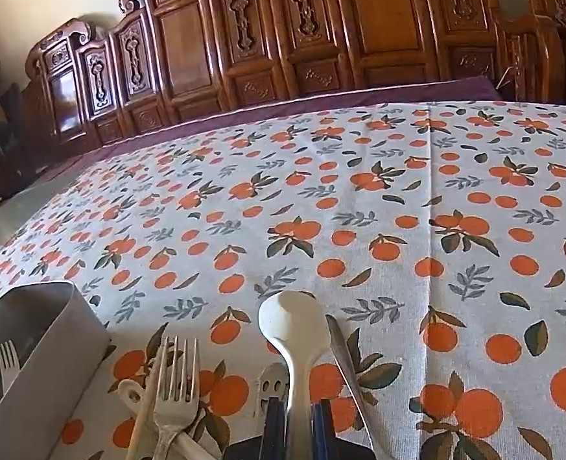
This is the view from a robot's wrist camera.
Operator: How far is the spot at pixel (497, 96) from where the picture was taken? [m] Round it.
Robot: Approx. 0.87 metres
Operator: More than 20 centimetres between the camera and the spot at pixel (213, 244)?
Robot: Yes
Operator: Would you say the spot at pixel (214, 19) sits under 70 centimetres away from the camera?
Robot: No
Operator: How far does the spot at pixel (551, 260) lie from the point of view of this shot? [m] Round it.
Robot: Approx. 0.23 metres
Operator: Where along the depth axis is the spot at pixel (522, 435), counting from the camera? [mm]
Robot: Approx. 143 millimetres
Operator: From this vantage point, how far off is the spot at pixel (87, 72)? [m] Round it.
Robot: Approx. 1.54 metres
